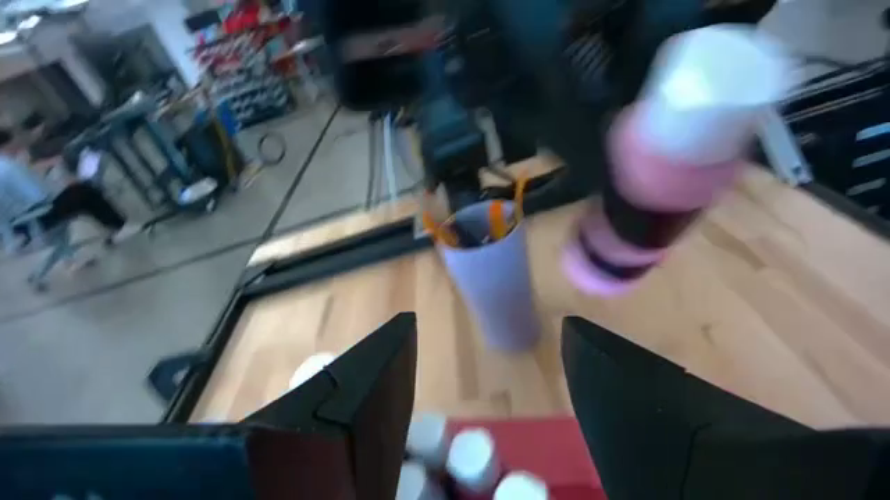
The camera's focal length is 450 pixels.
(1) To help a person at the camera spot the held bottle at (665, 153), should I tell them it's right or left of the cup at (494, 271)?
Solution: right
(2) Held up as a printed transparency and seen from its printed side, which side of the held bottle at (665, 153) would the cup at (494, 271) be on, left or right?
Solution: left
